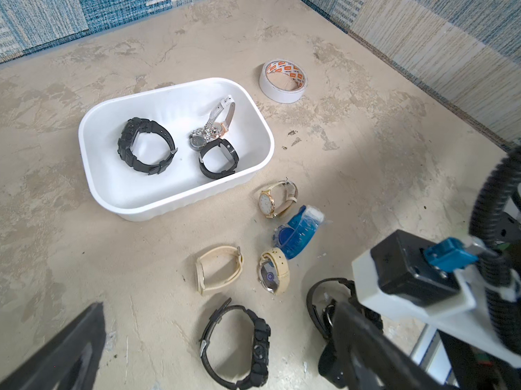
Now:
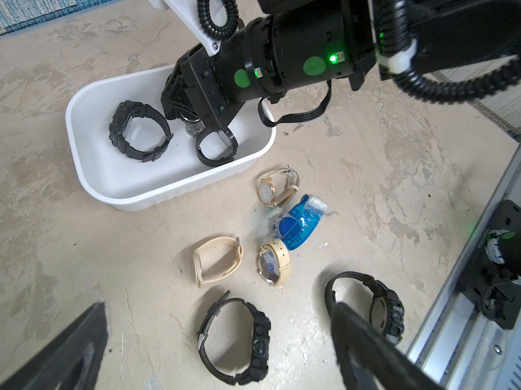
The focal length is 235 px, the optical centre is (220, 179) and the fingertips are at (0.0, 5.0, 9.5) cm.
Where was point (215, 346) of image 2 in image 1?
[217, 353]
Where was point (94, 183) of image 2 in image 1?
[104, 194]
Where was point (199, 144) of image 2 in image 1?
[202, 158]
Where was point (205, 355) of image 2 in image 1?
[208, 362]
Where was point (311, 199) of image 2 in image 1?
[308, 209]
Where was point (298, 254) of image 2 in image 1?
[297, 263]
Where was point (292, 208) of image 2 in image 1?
[291, 219]
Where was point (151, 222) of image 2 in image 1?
[156, 232]
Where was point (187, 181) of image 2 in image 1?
[190, 193]
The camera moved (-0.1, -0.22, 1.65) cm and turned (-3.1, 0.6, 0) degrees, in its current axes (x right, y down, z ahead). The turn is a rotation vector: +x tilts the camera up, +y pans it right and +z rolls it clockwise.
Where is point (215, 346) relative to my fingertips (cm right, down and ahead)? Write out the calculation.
Same point in image 1: (217, 353)
Lens distortion: small
Corrected for the turn = (217, 353) rotated by (3.1, -0.6, 0) degrees = (215, 334)
Disparity in y = 334 - 346 = -12 px
Pixels from centre = 334 - 179 = 155 px
Depth = (focal length × move down - pixels from centre × move ahead) / disparity = (235 × (-0.22) - 155 × 1.65) / (-12) = (-51.7 - 255.75) / (-12) = -307.45 / (-12) = 25.6 cm
Right of the camera ≈ -0.5 cm
Down from the camera ≈ 17.1 cm
From the fingertips = (right, down, depth) - fingertips = (-0.5, 17.1, 25.6) - (0.0, 5.0, 9.5) = (-0.5, 12.1, 16.1) cm
Would closing now pinch that exact spot? no
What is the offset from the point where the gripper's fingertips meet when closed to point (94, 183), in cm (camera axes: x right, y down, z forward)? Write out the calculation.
Same point in image 1: (104, 194)
Lens distortion: small
Corrected for the turn = (104, 194) rotated by (3.1, -0.6, 0) degrees = (101, 181)
Disparity in x = 101 - 94 = 7 px, too small to triangulate
Estimated depth ≈ 26.8 cm
Right of the camera = (x - centre x) × depth / focal length = (94 - 220) × 26.8 / 235 = -14.4 cm
Down from the camera = (y - centre y) × depth / focal length = (183 - 179) × 26.8 / 235 = 0.5 cm
From the fingertips = (right, down, depth) - fingertips = (-14.4, 0.5, 26.8) - (0.0, 5.0, 9.5) = (-14.4, -4.5, 17.3) cm
Would closing now pinch that exact spot? no
